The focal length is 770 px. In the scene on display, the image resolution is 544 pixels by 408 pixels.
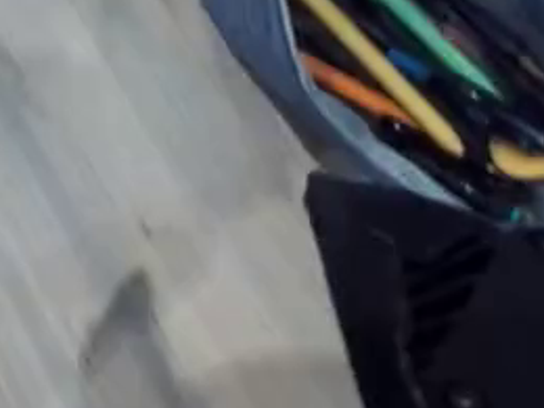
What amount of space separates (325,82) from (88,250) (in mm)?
156

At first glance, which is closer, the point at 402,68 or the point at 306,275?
the point at 402,68

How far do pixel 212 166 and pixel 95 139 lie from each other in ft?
0.223

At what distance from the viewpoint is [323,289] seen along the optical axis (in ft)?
1.365

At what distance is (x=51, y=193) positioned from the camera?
16.44 inches

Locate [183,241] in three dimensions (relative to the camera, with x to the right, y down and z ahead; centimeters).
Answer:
(-4.9, 2.1, 41.7)

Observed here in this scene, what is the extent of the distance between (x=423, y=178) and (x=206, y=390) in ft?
0.518

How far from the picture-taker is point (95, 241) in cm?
41.6

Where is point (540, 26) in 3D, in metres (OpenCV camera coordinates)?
(0.119, -0.081, 0.366)

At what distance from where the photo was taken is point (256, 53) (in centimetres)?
37.8

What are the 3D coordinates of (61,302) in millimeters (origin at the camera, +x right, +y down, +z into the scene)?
(-115, 54, 412)

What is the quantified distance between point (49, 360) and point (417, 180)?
8.41 inches

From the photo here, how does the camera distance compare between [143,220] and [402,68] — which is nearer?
[402,68]

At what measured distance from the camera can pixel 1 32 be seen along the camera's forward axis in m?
0.426

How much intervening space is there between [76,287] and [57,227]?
35 millimetres

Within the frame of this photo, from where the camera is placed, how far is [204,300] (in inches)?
16.30

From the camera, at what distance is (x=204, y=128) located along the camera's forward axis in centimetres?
42.3

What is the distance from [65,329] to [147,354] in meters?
0.047

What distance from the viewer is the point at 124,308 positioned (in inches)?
16.25

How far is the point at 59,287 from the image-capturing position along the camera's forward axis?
0.413 metres
